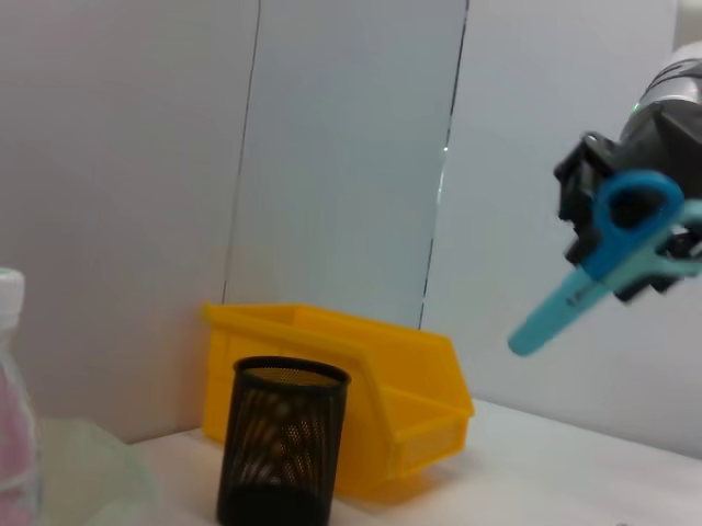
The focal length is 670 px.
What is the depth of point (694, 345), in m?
0.793
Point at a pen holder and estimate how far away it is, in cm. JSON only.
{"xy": [280, 444], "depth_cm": 43.4}
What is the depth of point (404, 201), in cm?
89.3
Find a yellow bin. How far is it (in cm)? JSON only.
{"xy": [373, 396], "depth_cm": 49.6}
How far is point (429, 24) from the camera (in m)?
0.881
